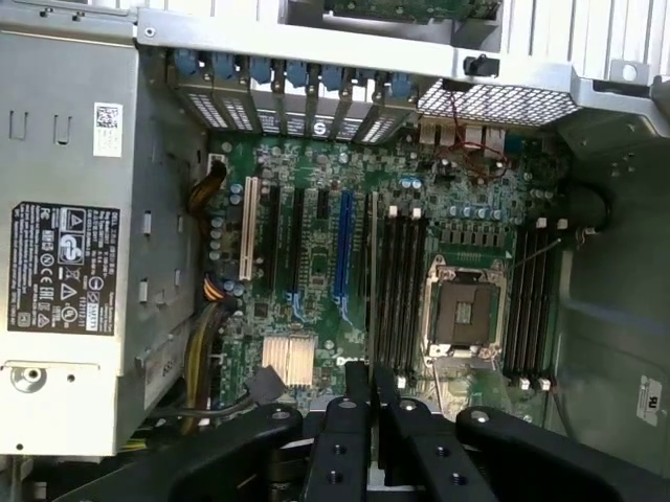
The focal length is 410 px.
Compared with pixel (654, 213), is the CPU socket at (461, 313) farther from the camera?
yes
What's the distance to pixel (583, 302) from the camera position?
14 inches
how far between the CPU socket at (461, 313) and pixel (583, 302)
4 inches
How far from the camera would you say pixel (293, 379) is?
14 inches
